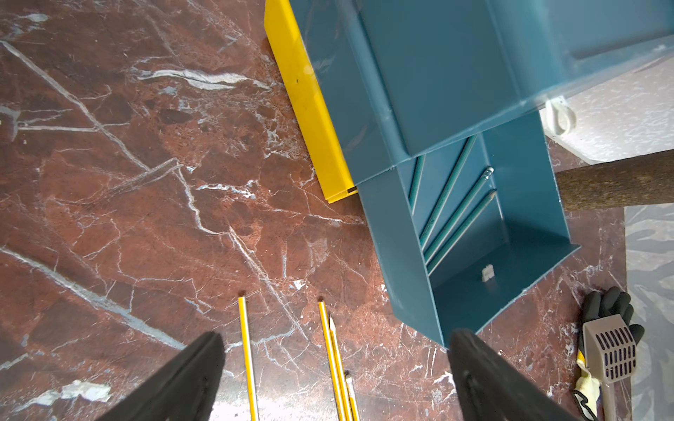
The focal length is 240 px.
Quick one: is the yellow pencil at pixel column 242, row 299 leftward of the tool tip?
Yep
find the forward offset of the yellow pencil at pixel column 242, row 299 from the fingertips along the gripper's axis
~112 mm
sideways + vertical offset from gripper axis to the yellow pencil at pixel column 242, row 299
94 mm left, 95 mm down
